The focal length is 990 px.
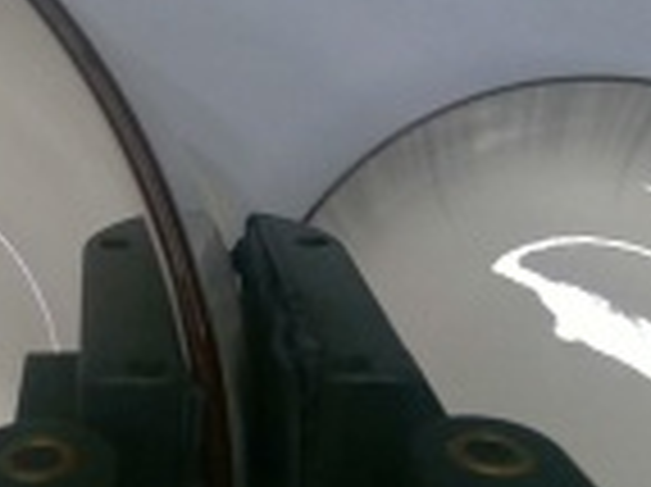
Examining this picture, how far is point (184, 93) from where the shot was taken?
28.2cm

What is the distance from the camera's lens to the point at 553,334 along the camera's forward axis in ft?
0.894

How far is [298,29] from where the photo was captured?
29.0 centimetres

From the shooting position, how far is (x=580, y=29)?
30.0 centimetres

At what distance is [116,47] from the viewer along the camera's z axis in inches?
11.08

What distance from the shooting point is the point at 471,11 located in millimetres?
297

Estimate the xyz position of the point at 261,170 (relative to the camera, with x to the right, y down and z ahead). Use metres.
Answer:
(-0.019, -0.021, 0.281)

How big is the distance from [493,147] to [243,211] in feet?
0.222

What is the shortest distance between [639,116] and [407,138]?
58 mm

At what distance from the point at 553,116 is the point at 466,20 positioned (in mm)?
49

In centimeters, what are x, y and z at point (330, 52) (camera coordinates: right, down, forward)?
(0.0, -5.5, 29.0)

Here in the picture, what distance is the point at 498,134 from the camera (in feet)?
0.867

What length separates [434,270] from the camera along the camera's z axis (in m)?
0.272

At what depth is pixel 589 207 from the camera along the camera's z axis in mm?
272

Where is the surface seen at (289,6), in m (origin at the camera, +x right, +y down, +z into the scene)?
(-0.011, -0.069, 0.291)
